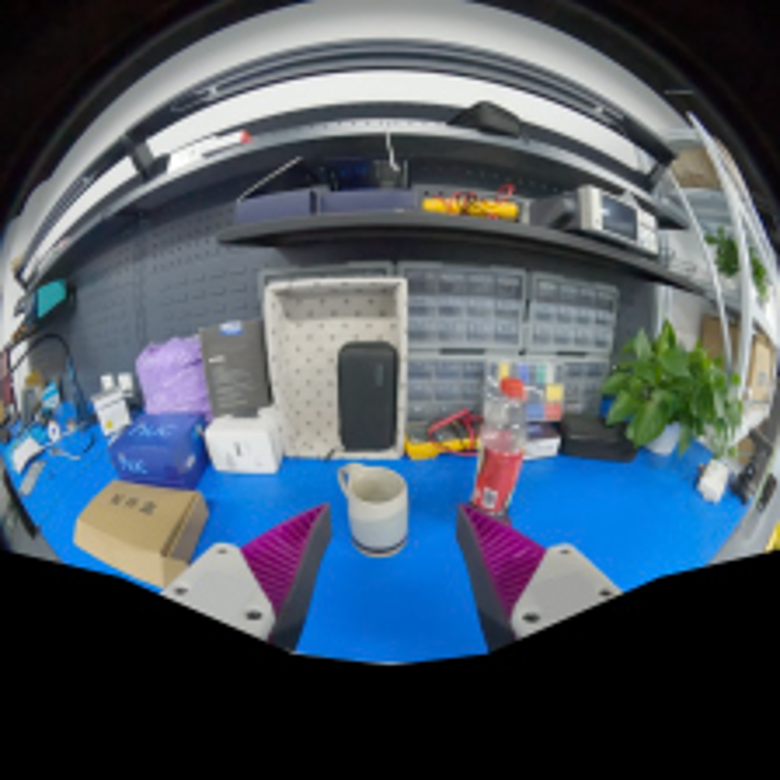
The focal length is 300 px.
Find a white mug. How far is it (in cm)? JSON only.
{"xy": [374, 510], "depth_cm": 34.1}
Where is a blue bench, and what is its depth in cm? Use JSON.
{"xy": [402, 576], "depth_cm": 34.2}
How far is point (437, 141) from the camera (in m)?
0.454
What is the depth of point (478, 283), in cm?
57.9
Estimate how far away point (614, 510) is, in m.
0.401
